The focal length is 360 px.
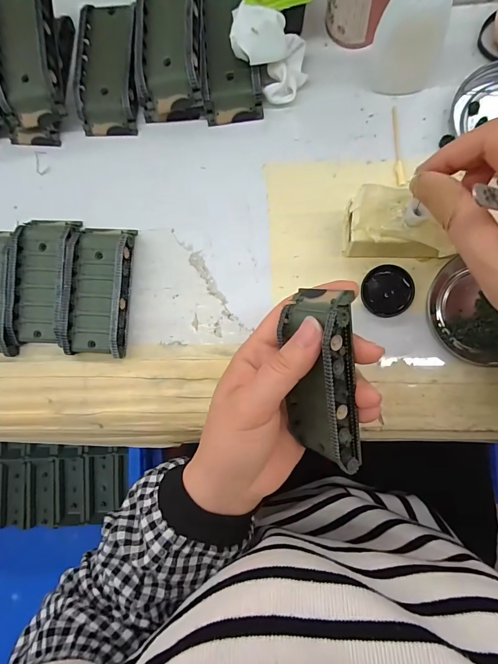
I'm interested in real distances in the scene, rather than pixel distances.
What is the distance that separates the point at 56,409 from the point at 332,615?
0.230 metres

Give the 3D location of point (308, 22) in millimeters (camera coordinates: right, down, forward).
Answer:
(46, -233, 290)

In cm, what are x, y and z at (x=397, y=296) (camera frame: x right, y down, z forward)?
(10.6, -2.5, 25.6)

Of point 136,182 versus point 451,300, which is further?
point 136,182

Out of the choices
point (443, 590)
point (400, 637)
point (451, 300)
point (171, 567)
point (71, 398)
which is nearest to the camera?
point (400, 637)

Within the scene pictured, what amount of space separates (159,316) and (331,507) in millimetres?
219

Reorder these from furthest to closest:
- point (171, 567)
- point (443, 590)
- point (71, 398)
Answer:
1. point (71, 398)
2. point (171, 567)
3. point (443, 590)

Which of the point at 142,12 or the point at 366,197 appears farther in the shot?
the point at 142,12

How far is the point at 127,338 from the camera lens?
0.283 m

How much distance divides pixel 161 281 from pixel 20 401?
141mm

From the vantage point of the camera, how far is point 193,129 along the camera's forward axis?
29.6 centimetres

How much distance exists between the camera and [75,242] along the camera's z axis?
0.281 metres

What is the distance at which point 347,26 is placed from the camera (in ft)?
0.883

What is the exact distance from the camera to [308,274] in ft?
0.887

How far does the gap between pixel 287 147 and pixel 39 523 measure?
1.907 ft

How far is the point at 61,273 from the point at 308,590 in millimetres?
261

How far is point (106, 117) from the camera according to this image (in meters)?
0.298

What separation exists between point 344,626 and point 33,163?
0.379 meters

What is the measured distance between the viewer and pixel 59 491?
522 millimetres

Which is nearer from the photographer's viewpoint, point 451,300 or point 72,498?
point 451,300

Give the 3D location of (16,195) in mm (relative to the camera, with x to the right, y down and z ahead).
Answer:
(-187, -109, 312)

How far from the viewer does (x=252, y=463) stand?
196 millimetres

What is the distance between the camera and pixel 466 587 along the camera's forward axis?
179 millimetres
